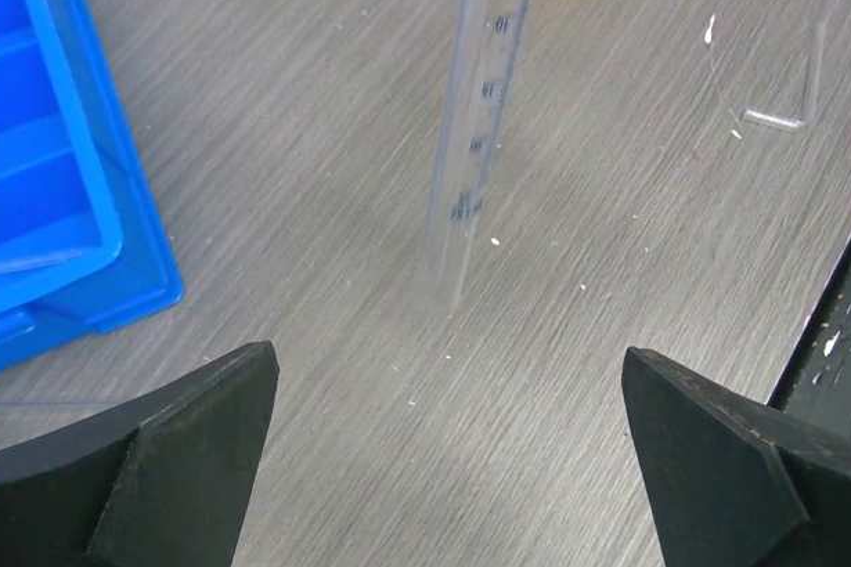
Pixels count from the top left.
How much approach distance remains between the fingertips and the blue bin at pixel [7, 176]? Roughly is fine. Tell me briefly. 18 centimeters from the fingertips.
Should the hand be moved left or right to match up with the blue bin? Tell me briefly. From what I can see, left.
